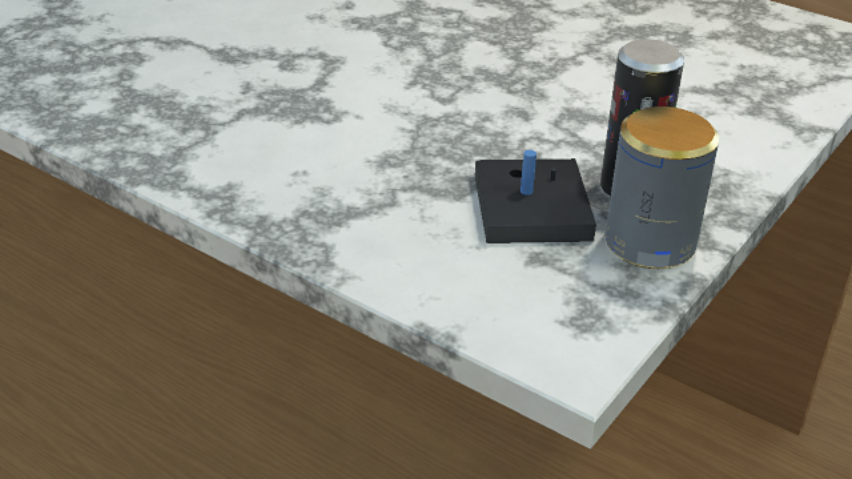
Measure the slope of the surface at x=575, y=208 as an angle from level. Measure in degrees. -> 0°
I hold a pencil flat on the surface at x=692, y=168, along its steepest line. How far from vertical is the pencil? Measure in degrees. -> 0°
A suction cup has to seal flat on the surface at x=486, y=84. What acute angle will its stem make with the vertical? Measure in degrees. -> 0°
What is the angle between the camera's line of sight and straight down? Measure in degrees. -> 54°
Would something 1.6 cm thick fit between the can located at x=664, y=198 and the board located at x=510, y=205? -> nope
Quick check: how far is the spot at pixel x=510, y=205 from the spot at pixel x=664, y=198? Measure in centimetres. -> 13.6 cm
